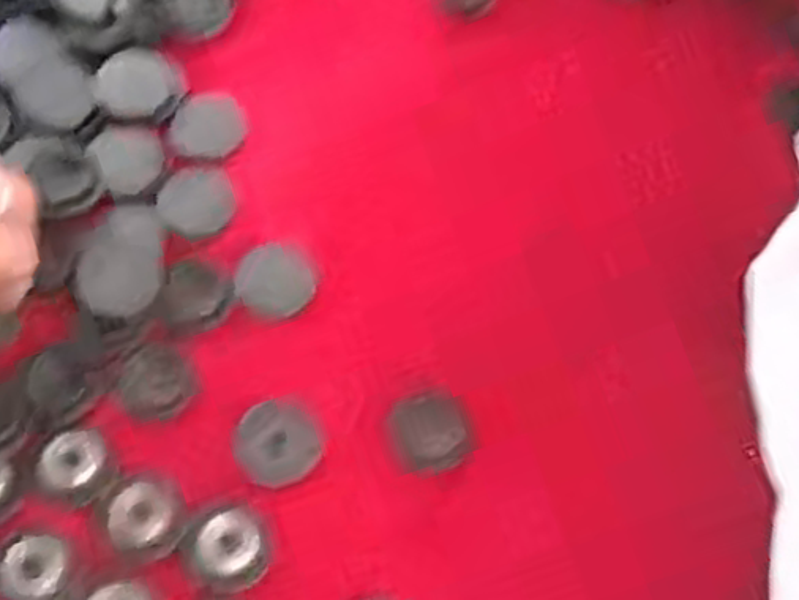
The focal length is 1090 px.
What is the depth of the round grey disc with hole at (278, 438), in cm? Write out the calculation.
Opposite edges: (232, 443), (323, 443)
True size ≈ 3.5 cm
Size in pixels = 323 − 232 = 91 px
Distance = focal length × true size ÷ size in pixels = 1090 × 3.5 ÷ 91 = 41.9 cm
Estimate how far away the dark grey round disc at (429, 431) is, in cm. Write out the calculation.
Opposite edges: (387, 432), (472, 432)
True size ≈ 3.2 cm
Size in pixels = 472 − 387 = 85 px
Distance = focal length × true size ÷ size in pixels = 1090 × 3.2 ÷ 85 = 41.0 cm
